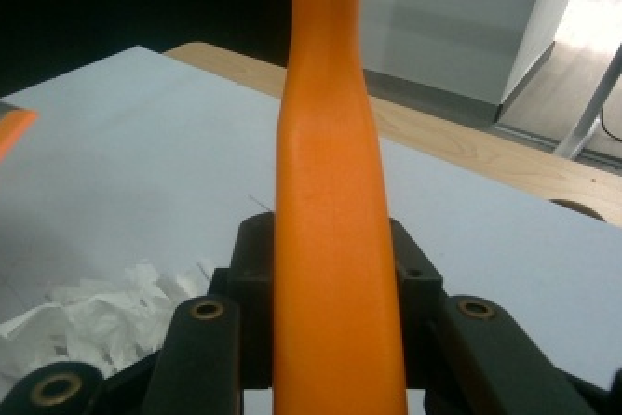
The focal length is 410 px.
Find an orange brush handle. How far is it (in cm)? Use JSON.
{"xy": [339, 404], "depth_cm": 6.5}
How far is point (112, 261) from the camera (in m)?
0.276
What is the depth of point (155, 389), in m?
0.054
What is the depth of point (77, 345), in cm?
19.4
